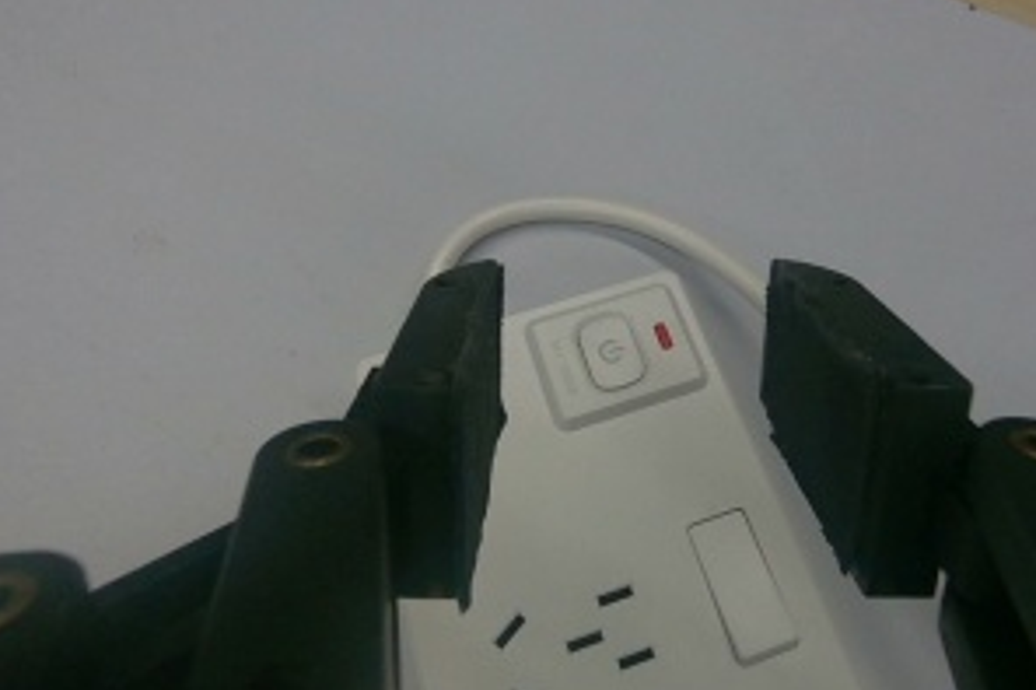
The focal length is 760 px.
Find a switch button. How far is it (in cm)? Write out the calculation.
Location: (607, 334)
Endpoints: (597, 316), (624, 388)
Apparent size = sqrt((624 - 597)**2 + (388 - 316)**2) = 77 px
Actual size ~ 1.9 cm
Depth = focal length * actual size / apparent size = 760 * 1.9 / 77 = 18.8 cm
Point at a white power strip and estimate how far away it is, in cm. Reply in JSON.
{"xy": [645, 593], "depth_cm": 16.0}
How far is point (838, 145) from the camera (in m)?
0.245
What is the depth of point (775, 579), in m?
0.161
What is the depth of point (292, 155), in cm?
23.9
